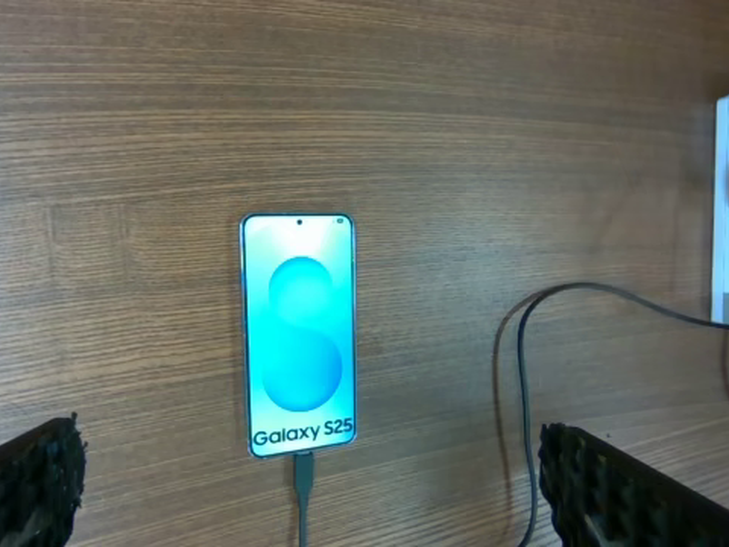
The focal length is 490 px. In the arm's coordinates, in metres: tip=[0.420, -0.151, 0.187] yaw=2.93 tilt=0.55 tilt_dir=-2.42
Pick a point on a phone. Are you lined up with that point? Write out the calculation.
Phone: pixel (295, 245)
Where the gripper would land: (198, 323)
Gap right in the picture: about 0.054 m
Gap up in the picture: about 0.046 m
Picture right, in the arm's axes = (cos(yaw), sin(yaw)) = (cos(2.93), sin(2.93)) = (-0.978, 0.210)
Picture up, in the arm's axes = (-sin(yaw), cos(yaw)) = (-0.210, -0.978)
Move = gap right * picture right + gap up * picture up = 0.054 * (-0.978, 0.210) + 0.046 * (-0.210, -0.978) = (-0.062, -0.034) m
Target = tip + move = (0.420, -0.151) + (-0.062, -0.034) = (0.358, -0.185) m
Distance to move = sqrt((-0.062)^2 + (-0.034)^2) = 0.071 m
Lined up (within 0.02 m)? 0.071 >= 0.02, so no
